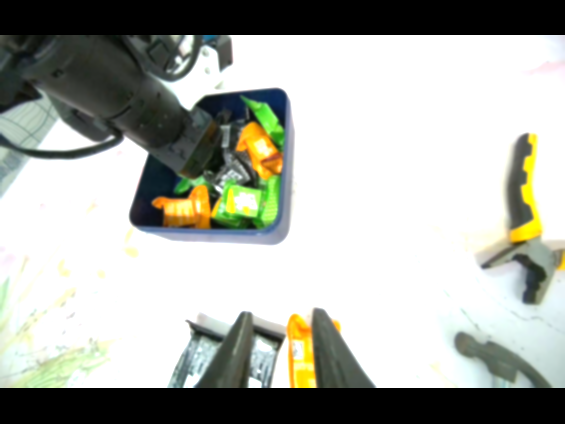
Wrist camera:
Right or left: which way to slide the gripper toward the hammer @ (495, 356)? right
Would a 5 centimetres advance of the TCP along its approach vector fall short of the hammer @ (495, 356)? no
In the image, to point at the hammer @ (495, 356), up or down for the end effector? down
